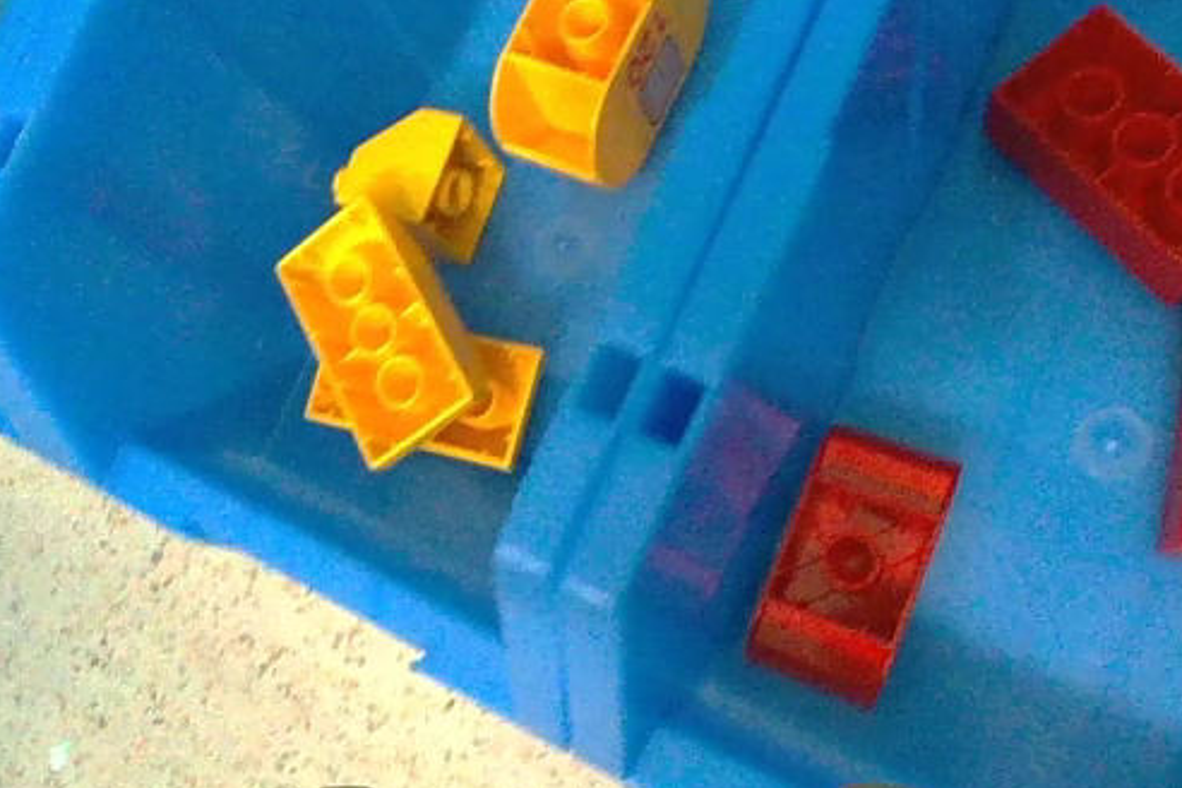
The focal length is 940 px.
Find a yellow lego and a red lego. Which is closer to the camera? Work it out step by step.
Yellow lego: pixel (601, 49), depth ≈ 23.5 cm
Red lego: pixel (1161, 174), depth ≈ 21.2 cm
Compare the depths: 21.2 < 23.5
Closer: red lego
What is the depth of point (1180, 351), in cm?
22.0
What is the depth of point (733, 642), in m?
0.23
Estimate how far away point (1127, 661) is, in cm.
21.4
